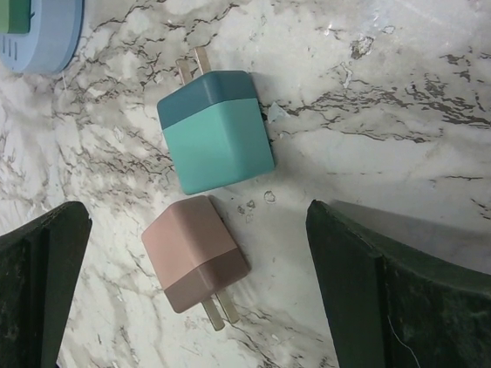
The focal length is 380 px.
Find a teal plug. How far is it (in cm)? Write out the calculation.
Position in the image: (213, 127)
Edge pixels: (199, 75), (230, 184)
Size in pixels = sqrt((230 - 199)**2 + (184 - 75)**2) = 113 px
Physical size ~ 4.5 cm
Distance from the camera = focal length * physical size / size in pixels = 380 * 4.5 / 113 = 15.1 cm
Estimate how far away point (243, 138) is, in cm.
15.1
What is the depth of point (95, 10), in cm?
24.6
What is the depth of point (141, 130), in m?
0.23
